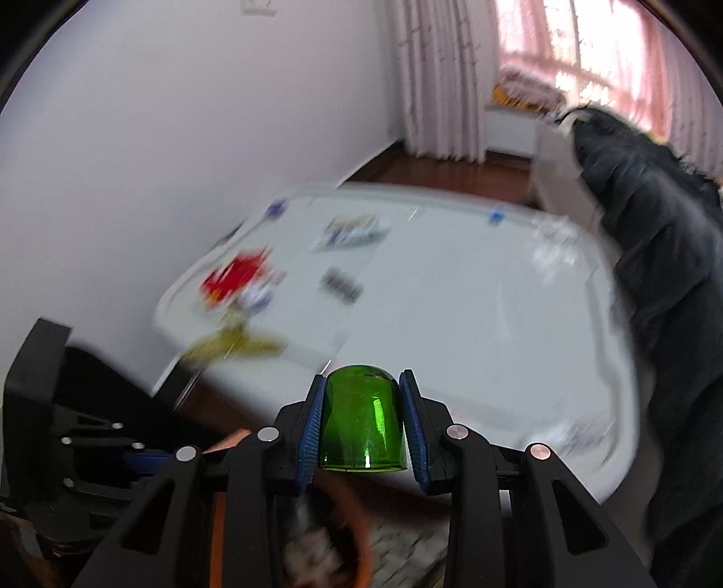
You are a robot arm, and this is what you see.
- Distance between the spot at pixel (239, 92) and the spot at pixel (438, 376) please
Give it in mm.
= 904
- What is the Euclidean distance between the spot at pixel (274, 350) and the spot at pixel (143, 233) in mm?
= 521
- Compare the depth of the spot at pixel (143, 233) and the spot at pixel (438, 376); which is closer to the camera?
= spot at pixel (438, 376)
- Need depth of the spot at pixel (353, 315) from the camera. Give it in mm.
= 306
